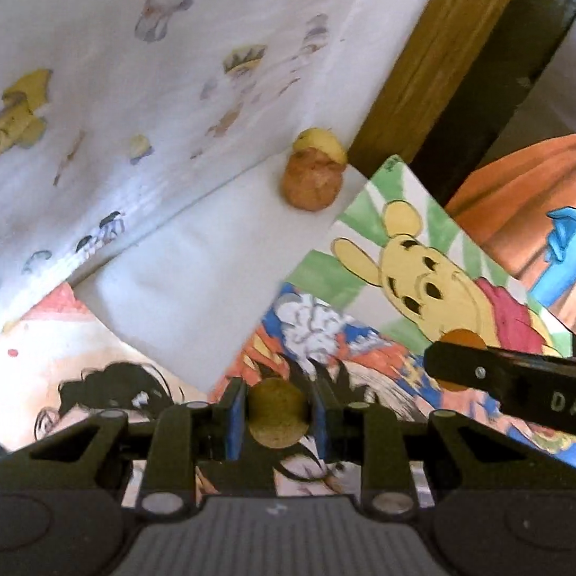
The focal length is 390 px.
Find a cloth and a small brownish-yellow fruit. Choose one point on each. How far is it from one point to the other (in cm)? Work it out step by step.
Cloth: at (89, 84), depth ~ 12.3 cm
Small brownish-yellow fruit: at (277, 419), depth ~ 13.6 cm
Gap in the image plane ~ 14.5 cm
Depth gap = 13.6 - 12.3 = 1.3 cm
Straight-line distance = sqrt(gap in the image plane**2 + depth gap**2) = sqrt(14.5**2 + 1.3**2) = 14.6 cm
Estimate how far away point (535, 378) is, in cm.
13.5
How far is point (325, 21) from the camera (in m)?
0.254
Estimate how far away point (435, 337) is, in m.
0.358
